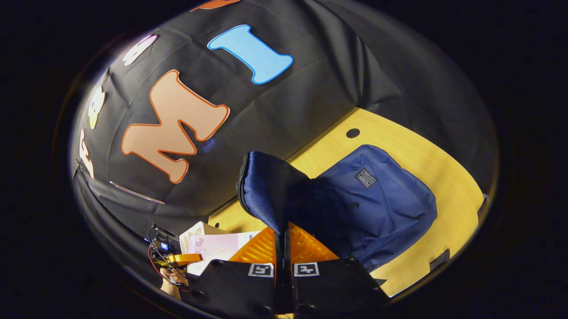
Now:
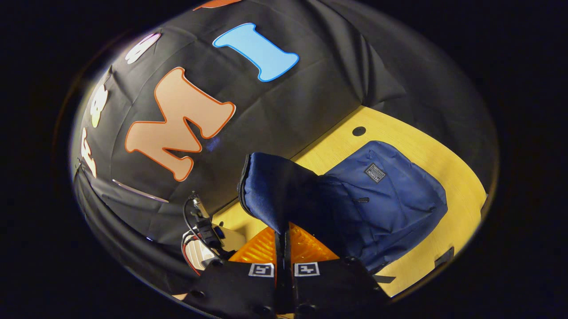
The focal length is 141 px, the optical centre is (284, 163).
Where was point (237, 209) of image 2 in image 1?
[232, 211]
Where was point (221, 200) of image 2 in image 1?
[216, 202]
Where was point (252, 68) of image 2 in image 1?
[246, 70]
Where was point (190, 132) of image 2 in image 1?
[185, 135]
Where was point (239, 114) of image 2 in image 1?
[233, 117]
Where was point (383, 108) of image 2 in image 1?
[378, 110]
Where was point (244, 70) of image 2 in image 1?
[238, 72]
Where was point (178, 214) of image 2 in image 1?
[174, 216]
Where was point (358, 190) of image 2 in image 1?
[348, 195]
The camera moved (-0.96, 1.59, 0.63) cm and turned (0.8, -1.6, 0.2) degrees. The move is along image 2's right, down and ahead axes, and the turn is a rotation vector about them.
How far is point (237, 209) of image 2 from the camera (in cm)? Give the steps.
Match in image 1: (232, 211)
Lens distortion: too large to triangulate
Depth by eye: about 61.3 cm
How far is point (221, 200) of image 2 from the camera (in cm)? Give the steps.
Match in image 1: (216, 202)
Lens distortion: too large to triangulate
Depth by eye: about 57.1 cm
